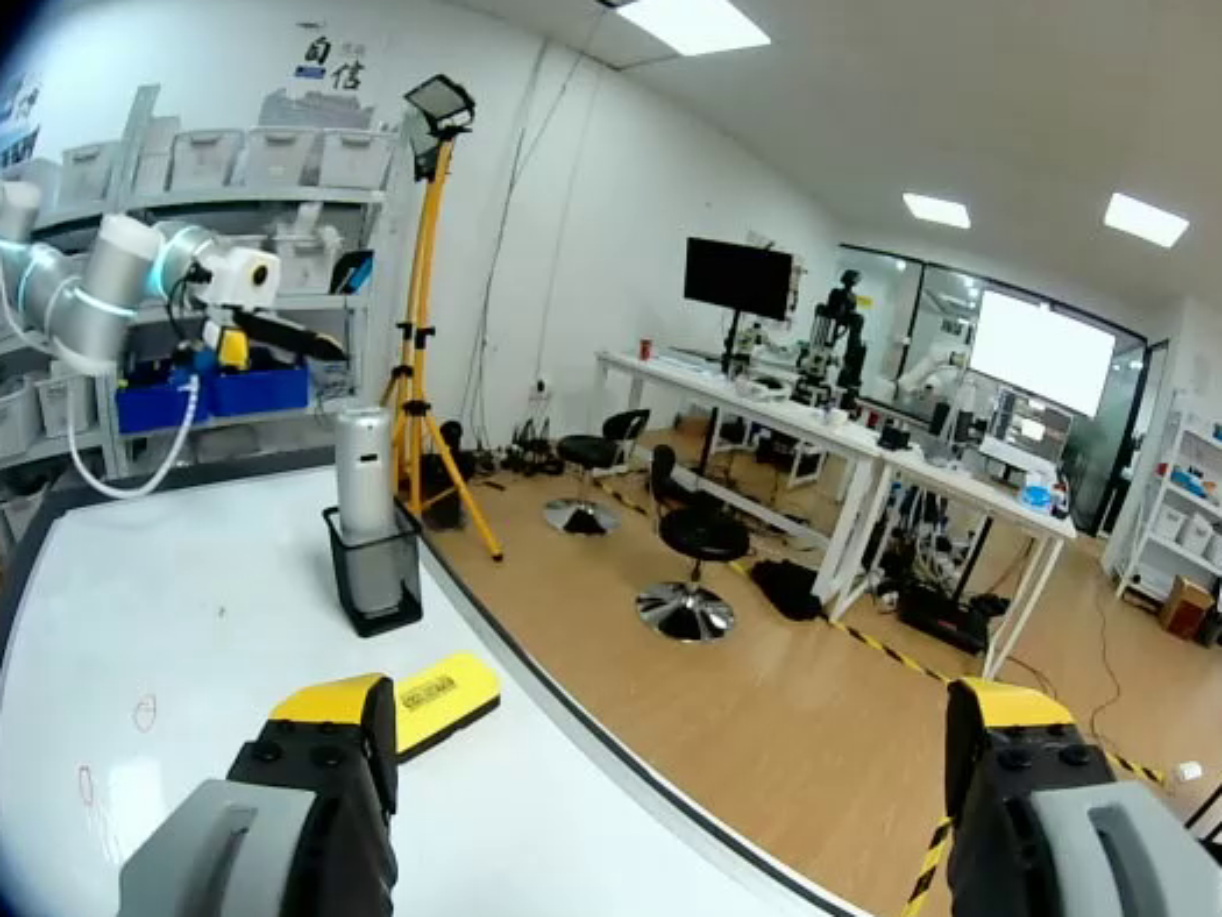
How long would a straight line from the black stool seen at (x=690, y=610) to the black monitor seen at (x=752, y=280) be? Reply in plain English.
The estimated distance from the black monitor seen at (x=752, y=280) to the black stool seen at (x=690, y=610) is 162.1 cm.

